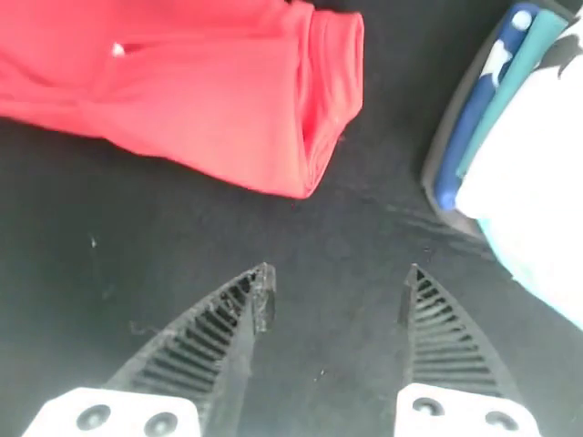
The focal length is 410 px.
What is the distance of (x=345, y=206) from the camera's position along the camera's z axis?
287mm

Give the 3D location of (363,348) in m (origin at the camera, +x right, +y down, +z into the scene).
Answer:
(0.055, 0.097, 0.295)

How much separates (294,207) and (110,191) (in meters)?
0.12

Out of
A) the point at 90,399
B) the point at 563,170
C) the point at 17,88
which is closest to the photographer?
the point at 90,399

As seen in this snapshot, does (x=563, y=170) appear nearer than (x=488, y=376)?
No

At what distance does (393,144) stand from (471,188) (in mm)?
80

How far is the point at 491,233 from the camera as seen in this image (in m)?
0.23

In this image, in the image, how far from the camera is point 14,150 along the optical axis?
0.893 ft

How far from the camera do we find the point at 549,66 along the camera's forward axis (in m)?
0.21

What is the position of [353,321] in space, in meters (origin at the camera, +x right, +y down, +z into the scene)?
(0.048, 0.078, 0.293)

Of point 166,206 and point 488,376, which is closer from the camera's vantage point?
point 488,376

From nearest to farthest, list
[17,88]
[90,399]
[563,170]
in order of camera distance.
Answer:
[90,399]
[563,170]
[17,88]

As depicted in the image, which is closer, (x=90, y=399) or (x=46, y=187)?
(x=90, y=399)

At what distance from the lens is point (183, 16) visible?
26.3cm

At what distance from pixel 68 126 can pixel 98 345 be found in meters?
0.15

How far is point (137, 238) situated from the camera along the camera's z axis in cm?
27.9

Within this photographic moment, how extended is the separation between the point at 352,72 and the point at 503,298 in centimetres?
19.4

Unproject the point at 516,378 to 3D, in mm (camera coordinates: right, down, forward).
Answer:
(169, 122, 305)

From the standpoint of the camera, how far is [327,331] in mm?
292

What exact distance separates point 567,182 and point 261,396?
0.23 metres

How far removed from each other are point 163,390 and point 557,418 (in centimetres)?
34.2

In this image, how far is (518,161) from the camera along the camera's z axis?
0.21 metres

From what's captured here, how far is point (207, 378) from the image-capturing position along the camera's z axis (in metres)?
0.09
